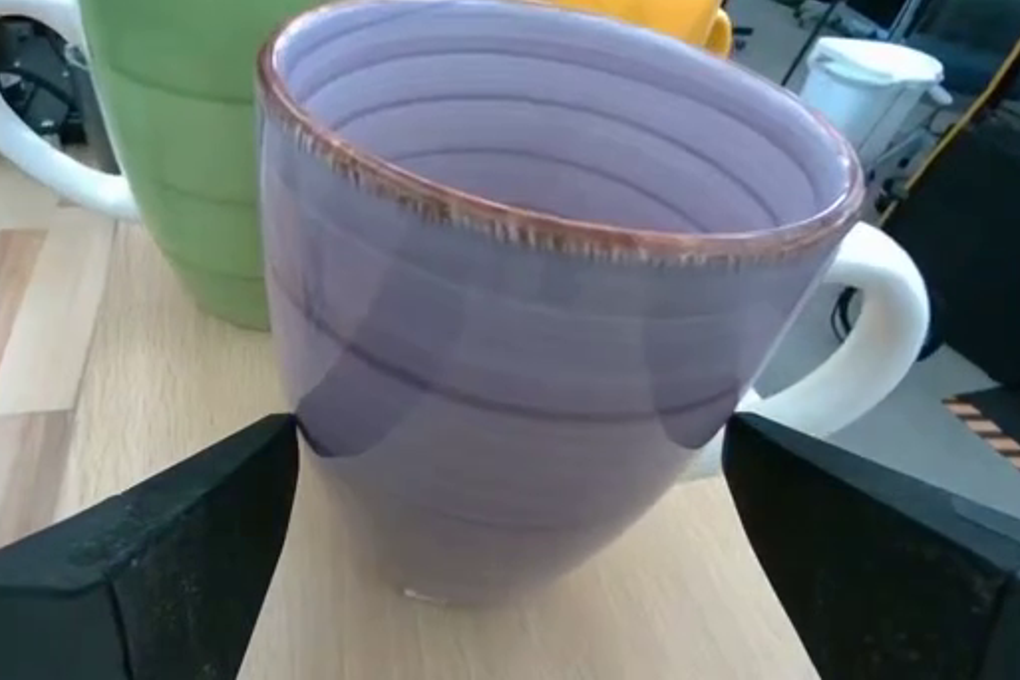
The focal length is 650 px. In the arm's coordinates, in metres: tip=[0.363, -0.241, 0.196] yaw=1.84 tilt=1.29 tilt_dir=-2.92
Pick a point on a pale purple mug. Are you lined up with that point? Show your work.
Pale purple mug: pixel (553, 281)
Going straight down, the gripper lands at: (466, 605)
Error right in the picture ≈ -0.009 m (measured parallel to the ground, though from here the point appears right of the landing spot)
Error up in the picture ≈ -0.020 m (measured parallel to the ground, though from here the point appears above the landing spot)
Picture right, in the arm's axes = (cos(yaw), sin(yaw)) = (cos(1.84), sin(1.84)) = (-0.266, 0.964)
Picture up, in the arm's axes = (-sin(yaw), cos(yaw)) = (-0.964, -0.266)
Move = error right · picture right + error up · picture up = -0.009 · (-0.266, 0.964) + (-0.020) · (-0.964, -0.266) = (0.022, -0.003) m
Goal = tip + move = (0.363, -0.241) + (0.022, -0.003) = (0.385, -0.244) m
Distance to move = √(0.022² + (-0.003)²) = 0.022 m
Lined up (within 0.02 m)? 0.022 ≥ 0.02, so no
